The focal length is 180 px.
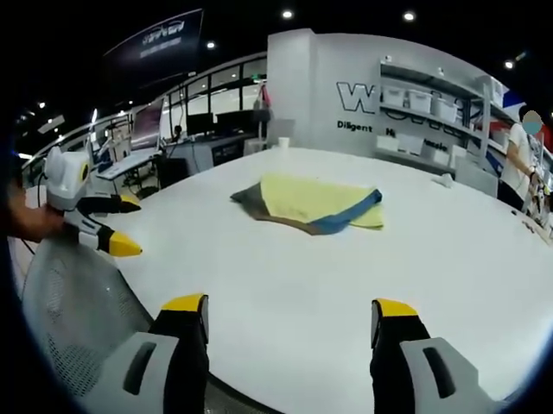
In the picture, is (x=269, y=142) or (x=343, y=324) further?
(x=269, y=142)

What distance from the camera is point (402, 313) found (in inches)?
2.98

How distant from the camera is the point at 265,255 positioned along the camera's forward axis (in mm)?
286

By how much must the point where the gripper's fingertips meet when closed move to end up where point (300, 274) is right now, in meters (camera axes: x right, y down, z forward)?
(0.007, 0.029, 0.123)

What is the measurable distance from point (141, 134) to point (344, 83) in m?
2.654

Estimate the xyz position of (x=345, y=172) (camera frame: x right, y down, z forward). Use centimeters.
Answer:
(23.7, -17.8, 71.0)

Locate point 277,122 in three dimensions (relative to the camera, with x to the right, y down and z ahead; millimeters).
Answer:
(-137, -1321, 2368)

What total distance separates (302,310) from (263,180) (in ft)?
1.363

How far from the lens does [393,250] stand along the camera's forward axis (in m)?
0.289

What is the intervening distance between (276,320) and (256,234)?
17.9 cm

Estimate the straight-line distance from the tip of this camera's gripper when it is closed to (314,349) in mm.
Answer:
91

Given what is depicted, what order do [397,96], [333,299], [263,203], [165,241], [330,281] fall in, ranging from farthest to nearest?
1. [397,96]
2. [263,203]
3. [165,241]
4. [330,281]
5. [333,299]

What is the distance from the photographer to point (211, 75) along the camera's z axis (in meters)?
3.228

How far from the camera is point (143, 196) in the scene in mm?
2388

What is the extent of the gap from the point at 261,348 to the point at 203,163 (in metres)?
2.433

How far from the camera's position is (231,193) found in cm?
50.7

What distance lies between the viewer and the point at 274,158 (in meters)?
0.901

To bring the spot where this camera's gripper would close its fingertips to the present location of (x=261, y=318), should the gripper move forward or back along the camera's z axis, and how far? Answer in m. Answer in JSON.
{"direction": "forward", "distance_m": 0.060}

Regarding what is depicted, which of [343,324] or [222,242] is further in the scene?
[222,242]

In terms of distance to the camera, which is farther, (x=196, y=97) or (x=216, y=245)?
(x=196, y=97)

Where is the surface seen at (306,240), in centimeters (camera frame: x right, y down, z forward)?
(3.4, 4.4, 32.1)

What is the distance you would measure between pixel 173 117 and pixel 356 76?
5.221 meters

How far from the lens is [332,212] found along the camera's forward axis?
0.396 metres

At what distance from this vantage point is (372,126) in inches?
87.42

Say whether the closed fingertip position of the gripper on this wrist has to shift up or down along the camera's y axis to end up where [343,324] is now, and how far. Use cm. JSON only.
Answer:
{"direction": "down", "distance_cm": 7.1}

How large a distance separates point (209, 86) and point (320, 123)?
315.0cm

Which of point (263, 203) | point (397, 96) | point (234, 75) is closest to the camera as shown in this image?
point (263, 203)
